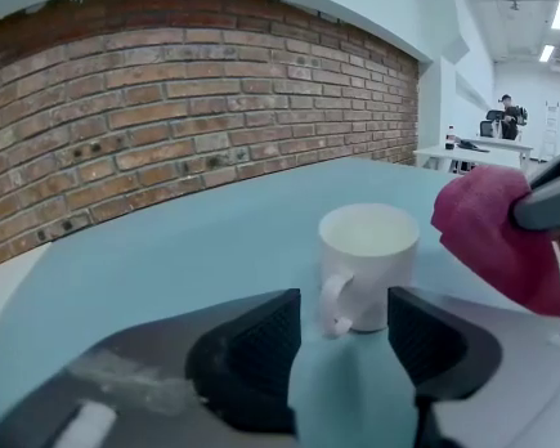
Q: How much distance separates the camera from the mug at [367, 267] in centimeters? A rough figure will do. Spell it out.
A: Eleven centimetres
Q: distance camera the point at [393, 61]
Use centimeters. A rough figure will do. Spell it out.
A: Seventy-nine centimetres
Q: What's the camera-distance offset of the point at [492, 49] beyond the point at [289, 106] in centimeters? A rough figure will do. Spell it out.
A: Seventy-nine centimetres
Q: What's the distance from my viewpoint to the point at [192, 46] in centimeters? A rough figure will do. Spell it out.
A: Forty-five centimetres
Q: Which is the more distant of the point at [488, 117] and the point at [494, 295]?
A: The point at [488, 117]
